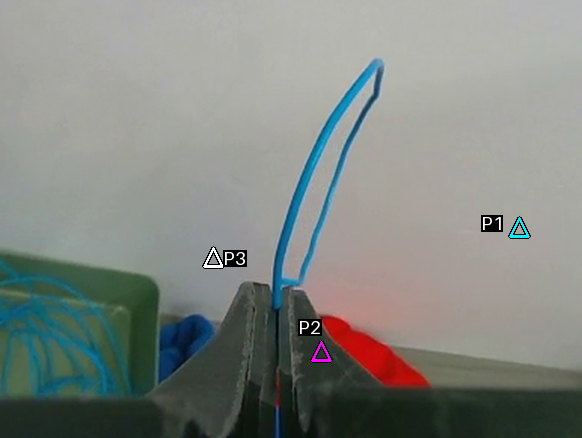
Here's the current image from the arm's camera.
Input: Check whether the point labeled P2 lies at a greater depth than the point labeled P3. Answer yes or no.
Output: No.
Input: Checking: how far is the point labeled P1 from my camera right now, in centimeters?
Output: Around 41.7 centimetres.
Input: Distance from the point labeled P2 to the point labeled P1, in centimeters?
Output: Around 35.6 centimetres.
